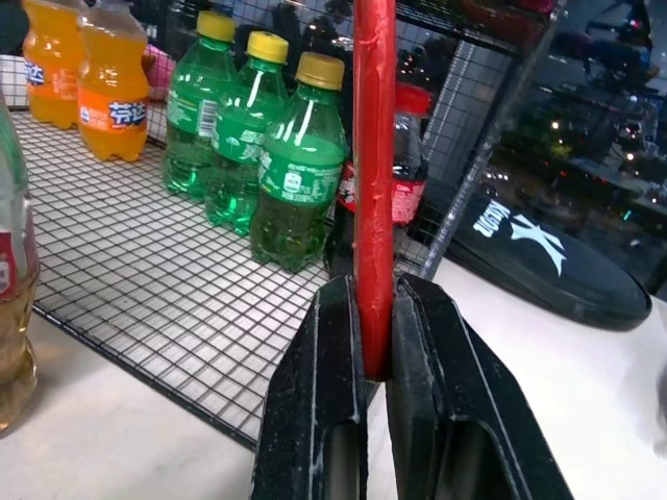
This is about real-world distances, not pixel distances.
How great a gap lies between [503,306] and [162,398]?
0.32 m

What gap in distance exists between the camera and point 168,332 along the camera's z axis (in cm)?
23.5

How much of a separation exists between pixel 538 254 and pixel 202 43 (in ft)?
1.28

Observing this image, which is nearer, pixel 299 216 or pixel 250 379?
pixel 250 379

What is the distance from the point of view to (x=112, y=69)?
0.36 meters

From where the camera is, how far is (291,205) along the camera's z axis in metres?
0.29

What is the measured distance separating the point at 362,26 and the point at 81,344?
209 millimetres

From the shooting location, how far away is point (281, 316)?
0.28 m

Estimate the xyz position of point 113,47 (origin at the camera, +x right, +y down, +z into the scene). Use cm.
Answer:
(-18.6, -17.5, 35.2)

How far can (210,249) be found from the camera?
1.066 ft

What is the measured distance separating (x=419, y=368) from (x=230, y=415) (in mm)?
160

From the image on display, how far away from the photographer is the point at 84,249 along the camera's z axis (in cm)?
27.6

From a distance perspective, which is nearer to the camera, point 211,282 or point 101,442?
point 101,442

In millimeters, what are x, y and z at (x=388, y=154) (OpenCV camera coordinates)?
(11, -18, 80)

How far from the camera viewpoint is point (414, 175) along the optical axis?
28.8 centimetres

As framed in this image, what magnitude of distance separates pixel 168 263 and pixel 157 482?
0.16 metres

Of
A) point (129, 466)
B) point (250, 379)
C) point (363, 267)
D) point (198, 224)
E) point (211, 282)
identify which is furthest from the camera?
point (198, 224)

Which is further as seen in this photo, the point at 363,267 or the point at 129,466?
the point at 129,466

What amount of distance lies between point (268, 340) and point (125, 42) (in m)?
0.29

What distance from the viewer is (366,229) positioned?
3.18 inches

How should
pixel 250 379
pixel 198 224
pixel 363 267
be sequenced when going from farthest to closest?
pixel 198 224 > pixel 250 379 > pixel 363 267

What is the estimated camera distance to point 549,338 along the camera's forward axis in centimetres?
37.1

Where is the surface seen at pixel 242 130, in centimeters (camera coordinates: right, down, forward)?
(-6.4, -8.9, 30.6)
